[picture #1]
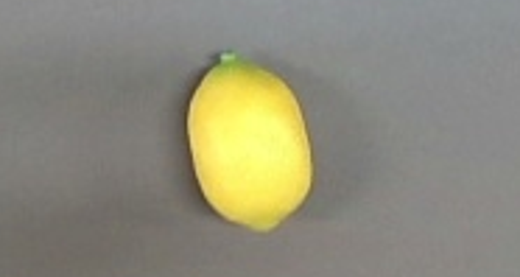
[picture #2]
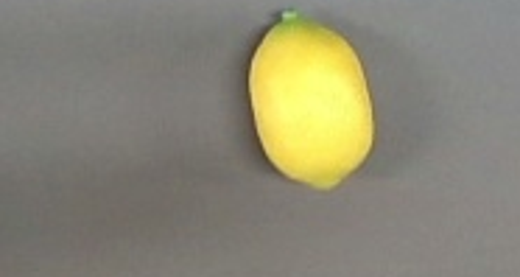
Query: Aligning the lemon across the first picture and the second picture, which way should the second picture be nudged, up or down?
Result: down
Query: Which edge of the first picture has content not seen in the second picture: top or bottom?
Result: top
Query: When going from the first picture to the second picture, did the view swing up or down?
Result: down
